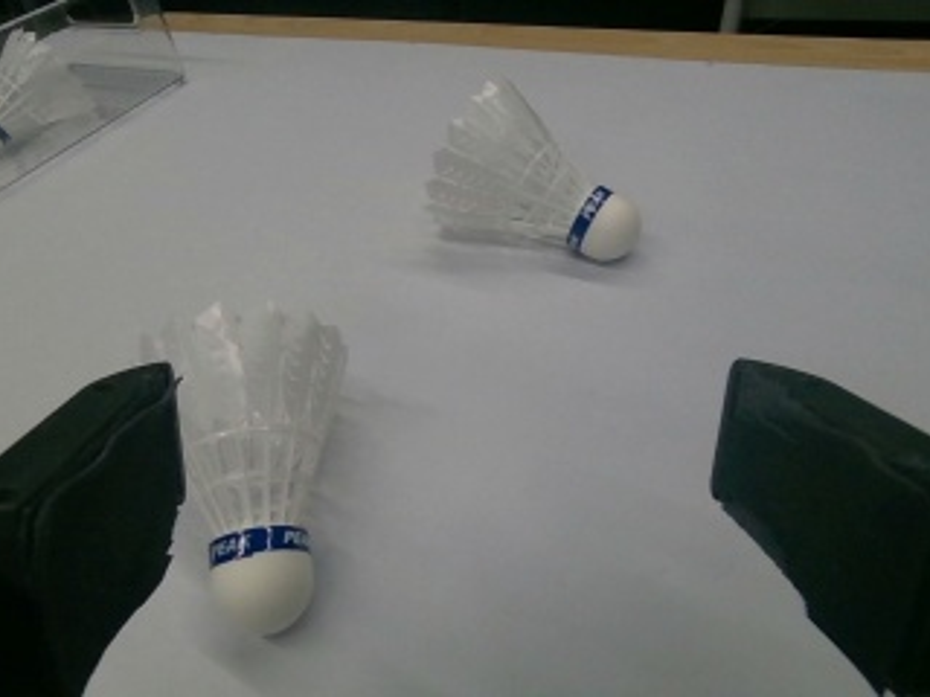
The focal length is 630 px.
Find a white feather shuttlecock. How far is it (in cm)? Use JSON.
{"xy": [260, 361], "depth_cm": 16.8}
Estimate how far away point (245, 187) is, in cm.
33.6
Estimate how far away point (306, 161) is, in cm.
34.7
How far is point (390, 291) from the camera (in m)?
0.257
